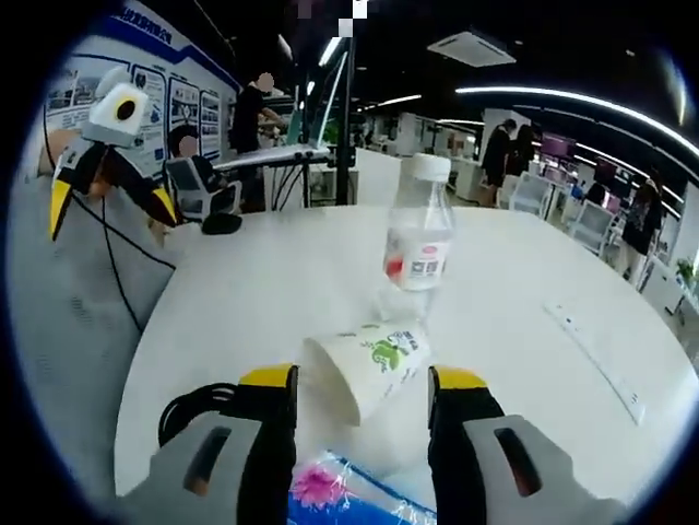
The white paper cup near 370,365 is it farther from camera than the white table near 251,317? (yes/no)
no
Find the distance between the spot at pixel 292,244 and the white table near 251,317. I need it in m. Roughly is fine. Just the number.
0.2
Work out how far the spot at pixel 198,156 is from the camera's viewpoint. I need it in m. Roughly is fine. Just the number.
1.1
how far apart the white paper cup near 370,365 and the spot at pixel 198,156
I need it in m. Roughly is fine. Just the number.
1.7
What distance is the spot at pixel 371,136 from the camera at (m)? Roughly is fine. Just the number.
4.7
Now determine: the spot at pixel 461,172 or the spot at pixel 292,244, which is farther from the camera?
spot at pixel 461,172
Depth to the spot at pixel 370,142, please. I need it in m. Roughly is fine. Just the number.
4.7
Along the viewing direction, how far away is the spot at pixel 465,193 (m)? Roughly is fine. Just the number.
3.7
